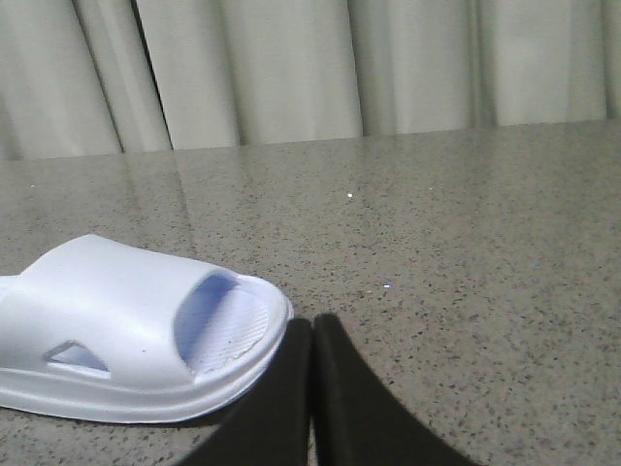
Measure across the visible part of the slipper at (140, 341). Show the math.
Physical size ~ 9.0 cm
Endpoints: (131, 422), (152, 251)
Size in pixels = sqrt((152 - 131)**2 + (422 - 251)**2) = 172 px
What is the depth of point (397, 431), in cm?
6.8
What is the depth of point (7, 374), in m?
0.225
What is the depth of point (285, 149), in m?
0.606
